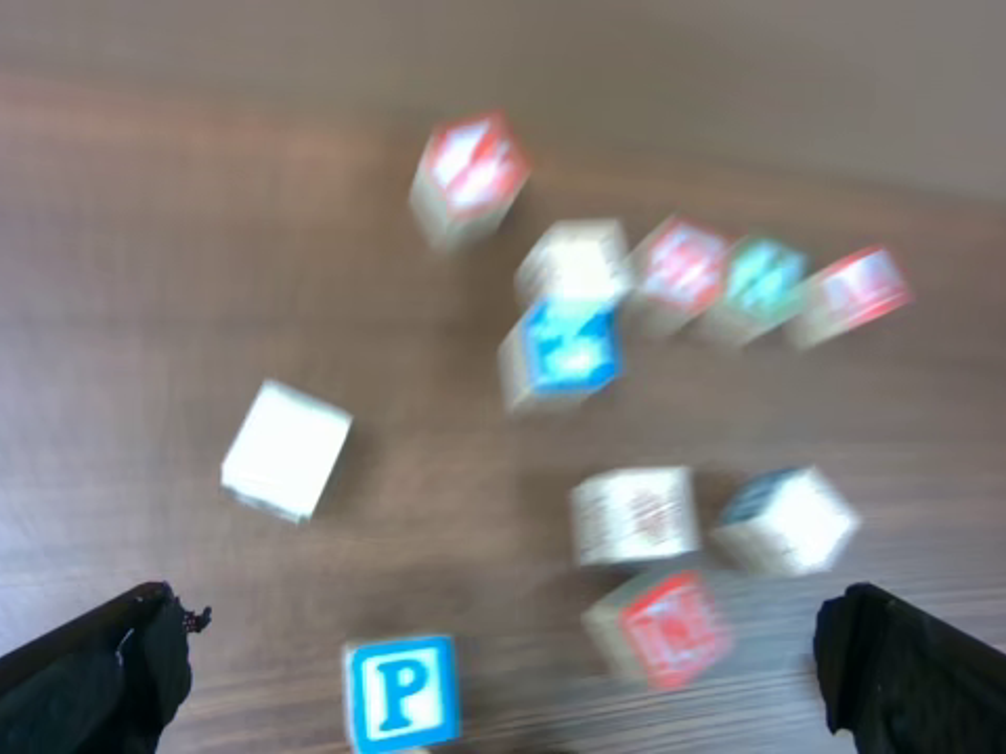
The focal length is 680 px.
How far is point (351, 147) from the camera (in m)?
0.288
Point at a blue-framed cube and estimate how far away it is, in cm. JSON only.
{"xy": [403, 715], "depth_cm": 20.2}
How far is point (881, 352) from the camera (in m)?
0.352
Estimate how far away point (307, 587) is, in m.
0.234
